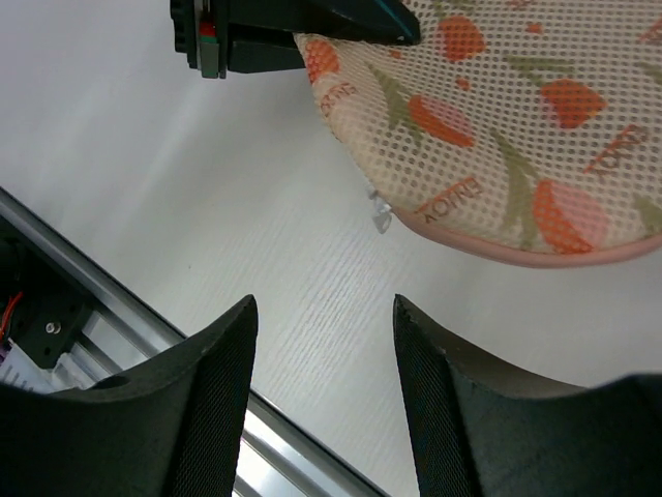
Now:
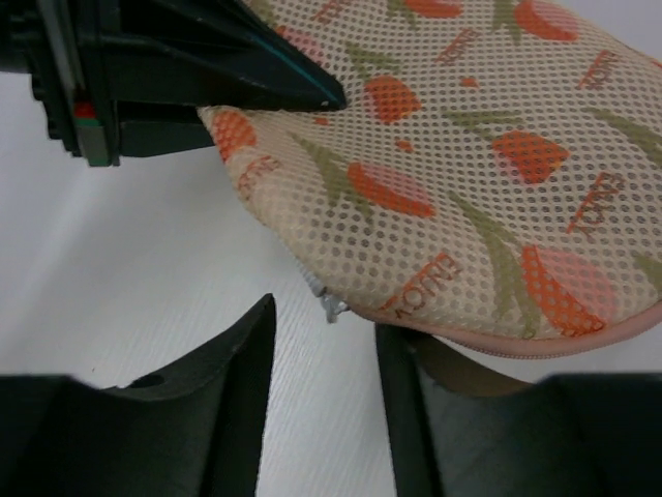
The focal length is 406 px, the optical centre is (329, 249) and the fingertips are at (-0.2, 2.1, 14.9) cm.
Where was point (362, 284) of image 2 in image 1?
[403, 192]
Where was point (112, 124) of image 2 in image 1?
[225, 43]
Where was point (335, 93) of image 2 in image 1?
[412, 29]
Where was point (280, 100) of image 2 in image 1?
[363, 33]
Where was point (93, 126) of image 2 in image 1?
[211, 43]
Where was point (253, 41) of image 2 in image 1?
out of view
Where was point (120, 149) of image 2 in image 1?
[228, 65]
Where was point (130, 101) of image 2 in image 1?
[242, 24]
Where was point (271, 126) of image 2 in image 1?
[352, 56]
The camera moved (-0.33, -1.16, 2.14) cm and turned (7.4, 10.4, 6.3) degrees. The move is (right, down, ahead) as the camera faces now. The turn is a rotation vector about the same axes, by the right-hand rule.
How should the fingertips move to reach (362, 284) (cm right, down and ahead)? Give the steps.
In image 1: (403, 192)
Lens distortion: small
Corrected for the turn = (403, 192) rotated by (-7.4, -10.4, -6.3) degrees = (325, 242)
Parallax in y = 242 - 284 = -42 px
Pixels from centre = 242 - 249 = -7 px
Depth = (focal length · move down - pixels from centre · move ahead) / parallax = (406 · (-1.16) - (-7) · 2.14) / (-42) = (-470.96 - (-14.98)) / (-42) = -455.98 / (-42) = 10.9 cm
Right of the camera = (x - centre x) · depth / focal length = (362 - 329) · 10.9 / 406 = 0.9 cm
Down from the camera = (y - centre y) · depth / focal length = (284 - 249) · 10.9 / 406 = 0.9 cm
Offset = (right, down, depth) - fingertips = (0.9, 0.9, 10.9) - (-0.2, 2.1, 14.9) = (1.1, -1.2, -4.0) cm
Between the fingers? no
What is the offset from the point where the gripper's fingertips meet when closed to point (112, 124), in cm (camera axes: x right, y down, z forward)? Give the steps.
In image 1: (225, 43)
Lens distortion: small, but the point shifts too little to triangulate reliably
Depth by eye ≈ 13.1 cm
Right of the camera = (x - centre x) · depth / focal length = (112 - 329) · 13.1 / 406 = -7.0 cm
Down from the camera = (y - centre y) · depth / focal length = (124 - 249) · 13.1 / 406 = -4.0 cm
Offset = (right, down, depth) - fingertips = (-7.0, -4.0, 13.1) - (-0.2, 2.1, 14.9) = (-6.8, -6.1, -1.8) cm
Between the fingers? no
